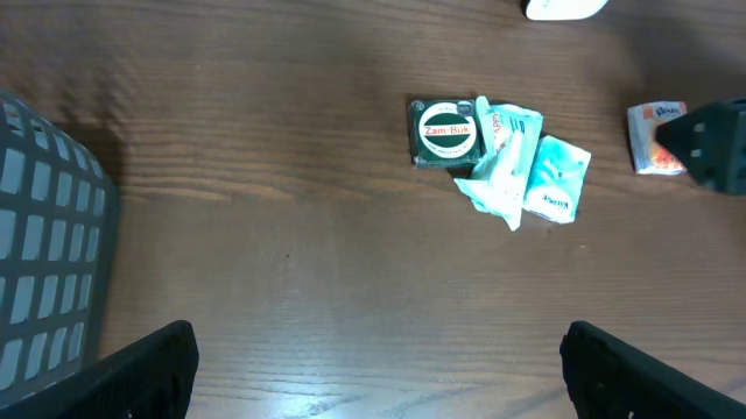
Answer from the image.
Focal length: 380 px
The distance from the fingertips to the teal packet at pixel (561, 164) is 33 centimeters.
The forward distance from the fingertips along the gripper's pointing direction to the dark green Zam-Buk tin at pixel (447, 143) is 28 centimeters.
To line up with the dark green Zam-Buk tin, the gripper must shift right.
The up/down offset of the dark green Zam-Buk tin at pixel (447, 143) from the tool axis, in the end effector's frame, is 3 centimeters down.
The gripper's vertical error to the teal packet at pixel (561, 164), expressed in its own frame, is 5 centimeters down.
